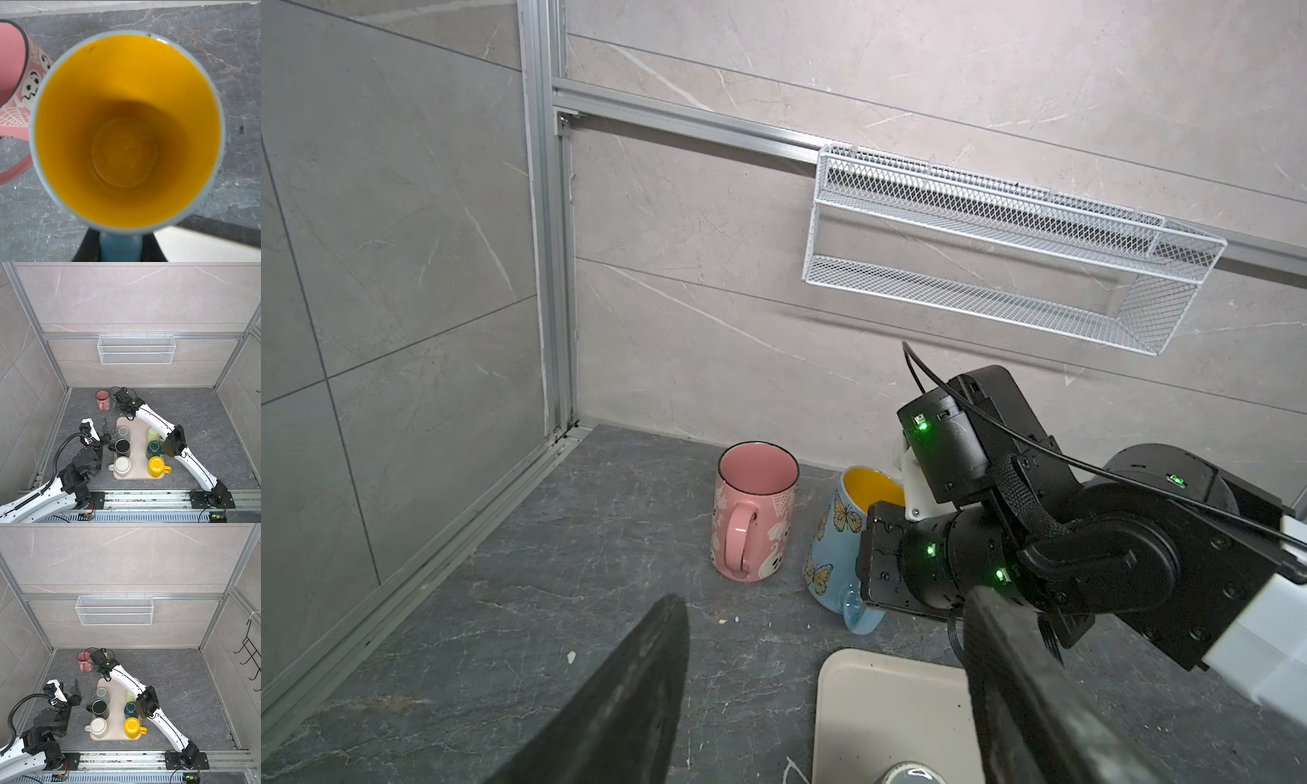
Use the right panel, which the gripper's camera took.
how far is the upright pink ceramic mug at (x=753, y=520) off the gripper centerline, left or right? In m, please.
0.07 meters left
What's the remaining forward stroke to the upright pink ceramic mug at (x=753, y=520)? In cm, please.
27 centimeters
